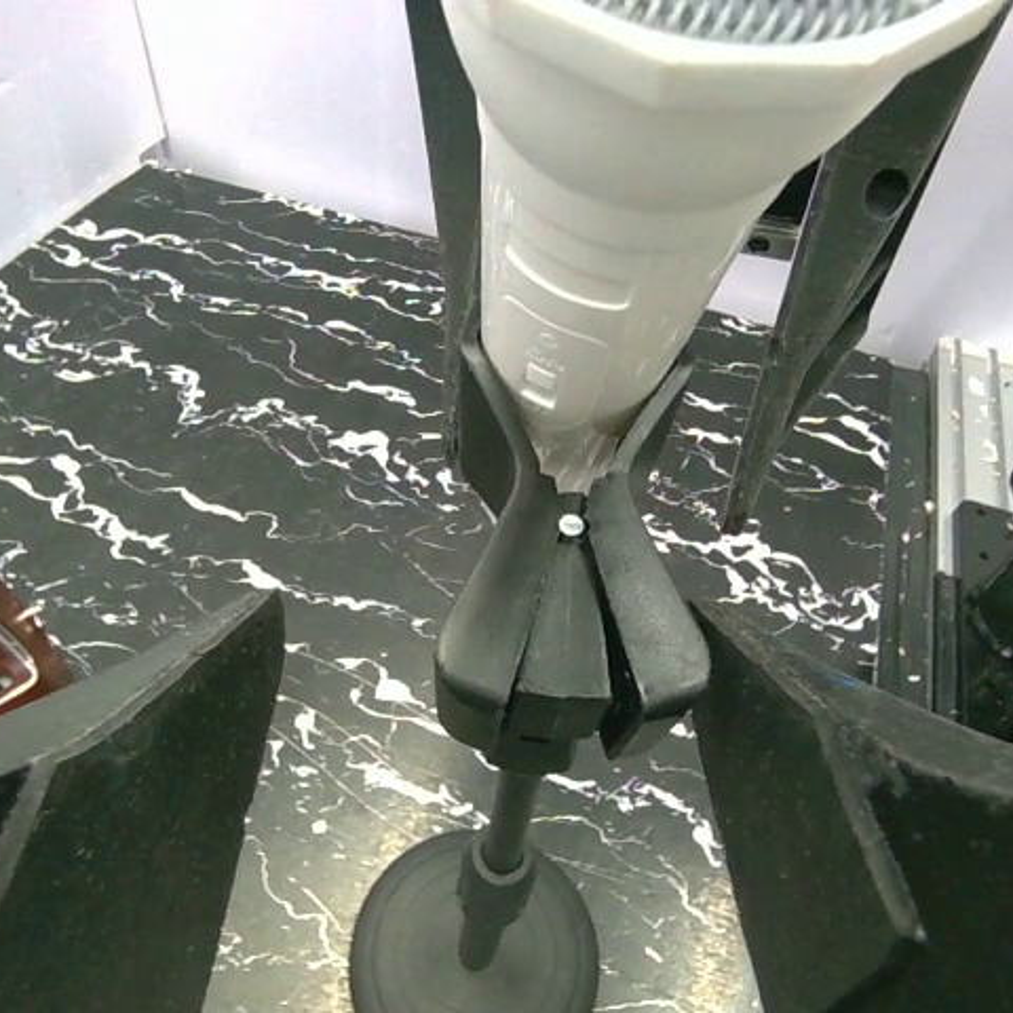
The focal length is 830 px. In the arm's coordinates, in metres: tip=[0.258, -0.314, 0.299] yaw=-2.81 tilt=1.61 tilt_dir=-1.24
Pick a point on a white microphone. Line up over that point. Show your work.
White microphone: pixel (644, 125)
Going straight down, the gripper lands at: (480, 614)
Offset right in the image ~ 0.010 m
Offset up in the image ~ -0.005 m (measured in the arm's xy plane; from this camera angle, the point appears above the landing spot)
Image right, in the arm's axes = (cos(yaw), sin(yaw)) = (cos(-2.81), sin(-2.81)) = (-0.946, -0.326)
Image up, in the arm's axes = (-sin(yaw), cos(yaw)) = (0.326, -0.946)
Move = offset right * image right + offset up * image up = 0.010 * (-0.946, -0.326) + (-0.005) * (0.326, -0.946) = (-0.011, 0.001) m
New position = tip + move = (0.258, -0.314) + (-0.011, 0.001) = (0.247, -0.313) m
Length of the move = sqrt((-0.011)**2 + 0.001**2) = 0.011 m
Lined up already (within 0.02 m)? 0.011 < 0.02, so yes
